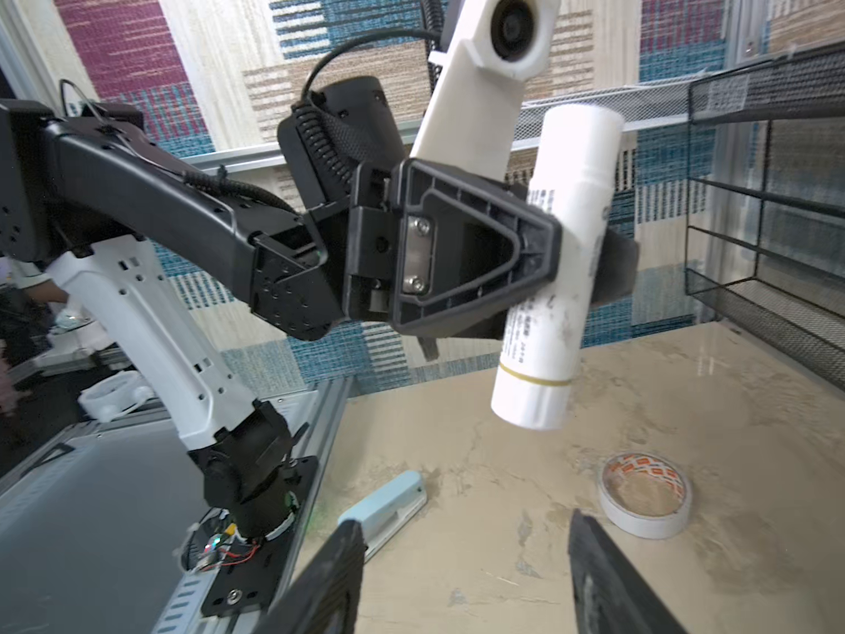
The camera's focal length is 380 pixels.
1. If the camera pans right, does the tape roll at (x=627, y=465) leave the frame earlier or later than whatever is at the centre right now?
later
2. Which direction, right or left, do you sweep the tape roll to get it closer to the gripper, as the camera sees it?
left
